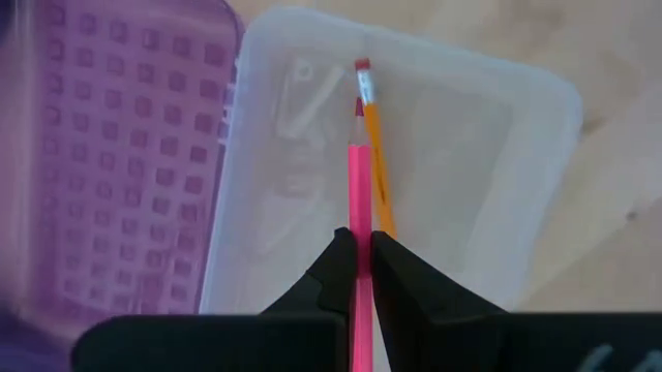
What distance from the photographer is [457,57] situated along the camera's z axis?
0.508 ft

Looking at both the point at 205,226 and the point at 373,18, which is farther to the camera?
the point at 205,226

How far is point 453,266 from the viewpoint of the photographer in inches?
6.95

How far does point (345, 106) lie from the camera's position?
0.163 metres

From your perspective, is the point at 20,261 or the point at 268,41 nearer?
the point at 268,41

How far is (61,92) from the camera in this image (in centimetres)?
17.4

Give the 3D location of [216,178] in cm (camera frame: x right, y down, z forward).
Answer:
(-6.2, -0.6, 17.7)

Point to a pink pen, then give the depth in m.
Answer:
[359,186], 0.100 m

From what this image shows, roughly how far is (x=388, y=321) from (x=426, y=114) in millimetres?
109

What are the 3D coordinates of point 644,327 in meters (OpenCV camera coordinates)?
(0.033, 0.015, 0.035)

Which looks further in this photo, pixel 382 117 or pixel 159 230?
pixel 159 230

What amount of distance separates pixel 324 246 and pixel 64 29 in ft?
0.563

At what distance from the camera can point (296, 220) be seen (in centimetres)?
17.8

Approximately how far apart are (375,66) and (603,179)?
0.402 ft

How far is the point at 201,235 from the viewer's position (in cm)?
18.5

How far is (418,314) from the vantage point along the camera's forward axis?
2.42 inches

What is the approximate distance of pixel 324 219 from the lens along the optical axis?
17.6 cm

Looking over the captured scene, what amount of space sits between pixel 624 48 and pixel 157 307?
272mm

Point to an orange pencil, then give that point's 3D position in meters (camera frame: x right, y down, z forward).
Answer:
(379, 164), at (0.022, -0.012, 0.164)
